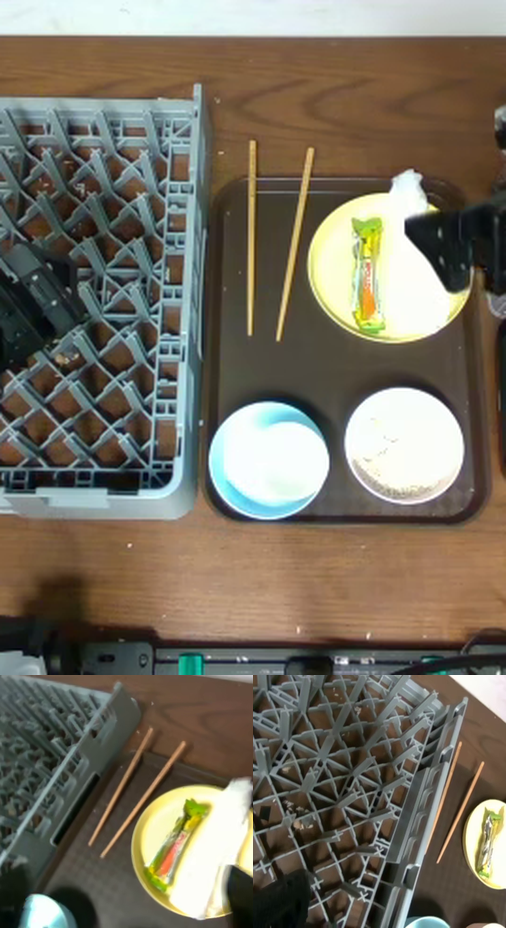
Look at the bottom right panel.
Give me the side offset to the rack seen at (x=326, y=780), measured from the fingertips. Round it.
12 centimeters left, more or less.
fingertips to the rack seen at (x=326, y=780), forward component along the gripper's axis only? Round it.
Approx. 24 centimeters.
